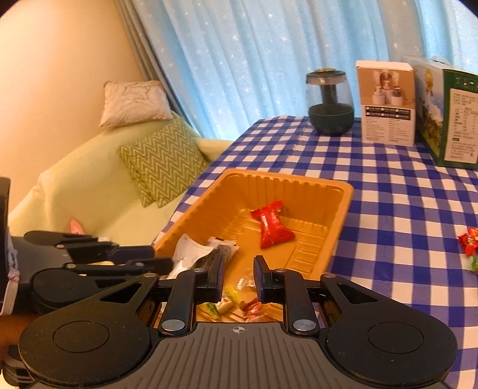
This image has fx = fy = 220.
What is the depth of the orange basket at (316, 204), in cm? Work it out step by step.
Real size ≈ 15.1 cm
Edge pixels: (247, 270), (259, 171)
Apparent size = √((259 - 247)² + (270 - 171)²) = 100 px
Depth = focal length × real size / apparent size = 220 × 15.1 / 100 = 33.2 cm
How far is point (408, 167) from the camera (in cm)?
33.9
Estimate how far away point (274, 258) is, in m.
0.29
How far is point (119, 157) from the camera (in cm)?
108.6
